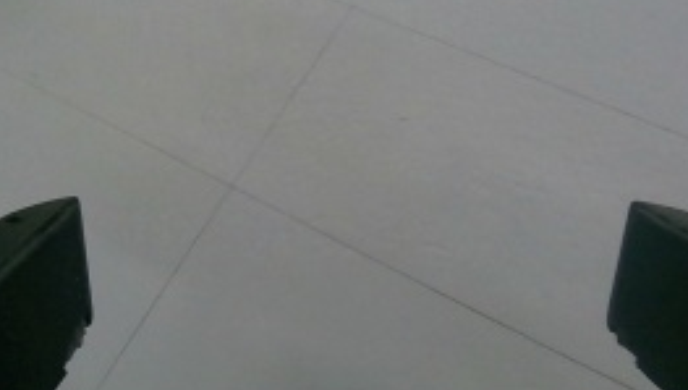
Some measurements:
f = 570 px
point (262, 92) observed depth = 9 inches
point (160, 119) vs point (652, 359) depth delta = 5 inches
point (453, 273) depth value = 8 inches
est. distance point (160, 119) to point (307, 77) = 2 inches
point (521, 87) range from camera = 9 inches
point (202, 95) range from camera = 9 inches
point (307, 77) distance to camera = 9 inches
